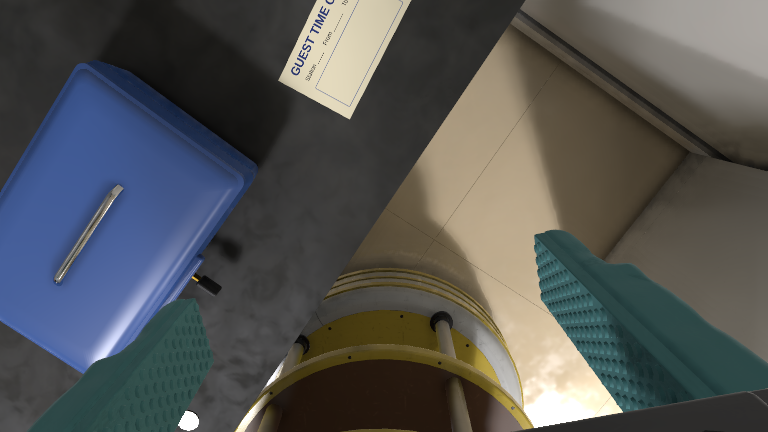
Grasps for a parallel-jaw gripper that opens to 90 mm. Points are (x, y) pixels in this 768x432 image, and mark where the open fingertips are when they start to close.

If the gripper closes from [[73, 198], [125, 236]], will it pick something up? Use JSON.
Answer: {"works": true}

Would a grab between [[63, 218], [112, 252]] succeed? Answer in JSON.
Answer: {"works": true}

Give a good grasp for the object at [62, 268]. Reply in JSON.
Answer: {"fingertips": [[72, 226], [102, 247]]}

